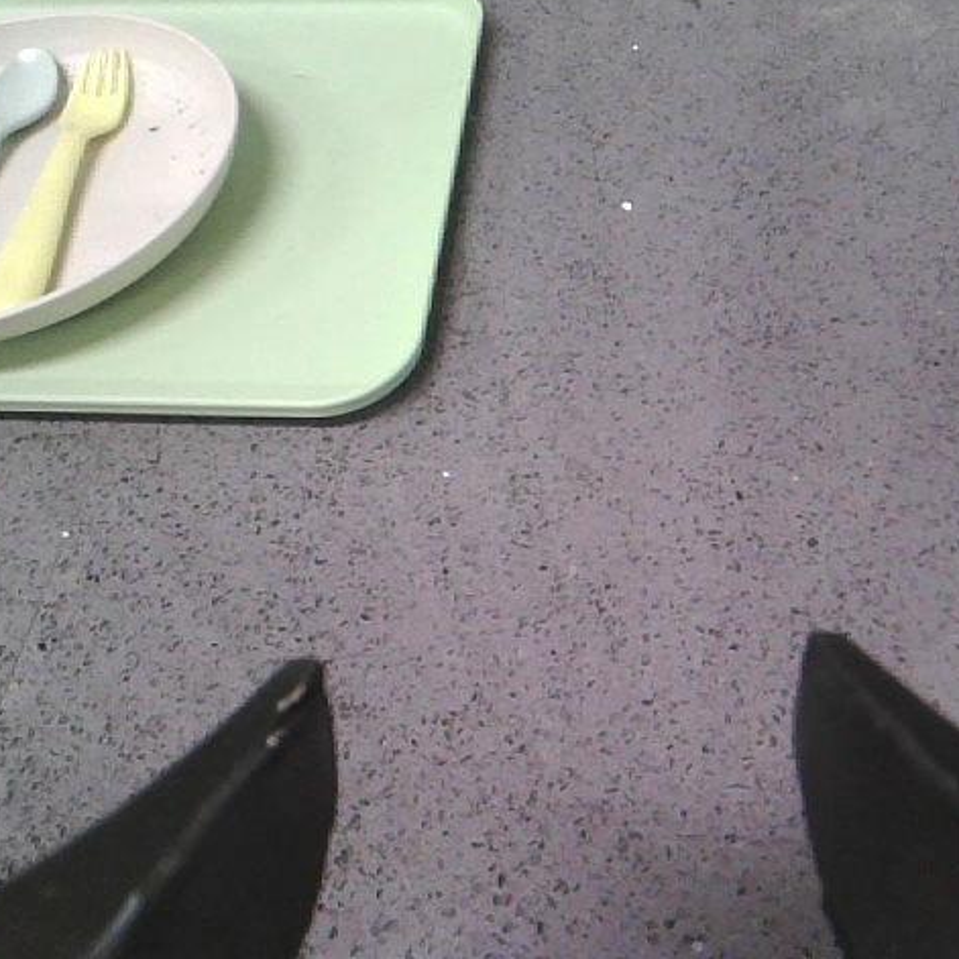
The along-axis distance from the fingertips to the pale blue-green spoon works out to 37 centimetres.
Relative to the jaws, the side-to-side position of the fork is 21 centimetres to the left.
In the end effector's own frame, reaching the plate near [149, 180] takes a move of 17 centimetres to the left, 3 centimetres up and 33 centimetres forward.
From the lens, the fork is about 45 centimetres away.
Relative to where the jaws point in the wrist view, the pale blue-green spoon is 6 centimetres up.
